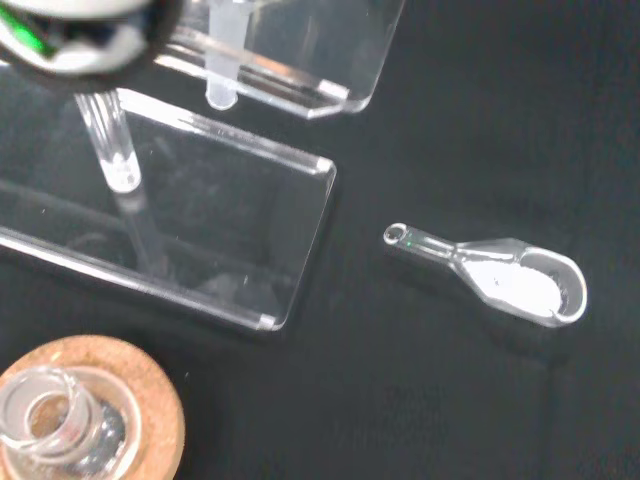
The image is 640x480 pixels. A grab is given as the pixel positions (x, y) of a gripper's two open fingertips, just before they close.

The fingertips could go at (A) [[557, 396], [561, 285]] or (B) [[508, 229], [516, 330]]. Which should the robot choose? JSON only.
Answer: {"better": "B", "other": "finger_hits_object"}

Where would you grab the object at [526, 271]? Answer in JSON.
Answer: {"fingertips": [[513, 333], [523, 229]]}

